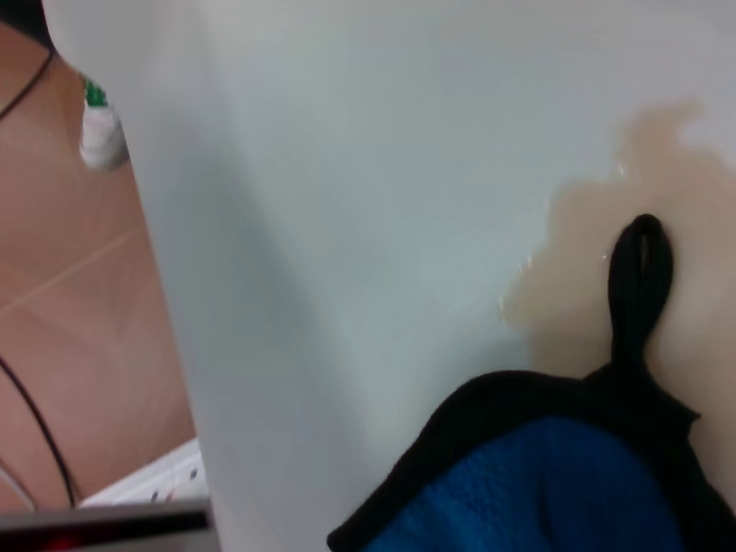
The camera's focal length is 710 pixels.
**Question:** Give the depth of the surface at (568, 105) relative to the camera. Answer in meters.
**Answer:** 0.228

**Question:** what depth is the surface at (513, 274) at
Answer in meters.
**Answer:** 0.238

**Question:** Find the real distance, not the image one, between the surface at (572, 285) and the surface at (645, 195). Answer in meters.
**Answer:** 0.035

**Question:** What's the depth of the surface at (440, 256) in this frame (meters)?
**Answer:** 0.253

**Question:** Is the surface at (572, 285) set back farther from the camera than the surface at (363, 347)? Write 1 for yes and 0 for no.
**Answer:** 0

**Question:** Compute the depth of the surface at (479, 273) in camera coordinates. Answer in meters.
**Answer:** 0.245

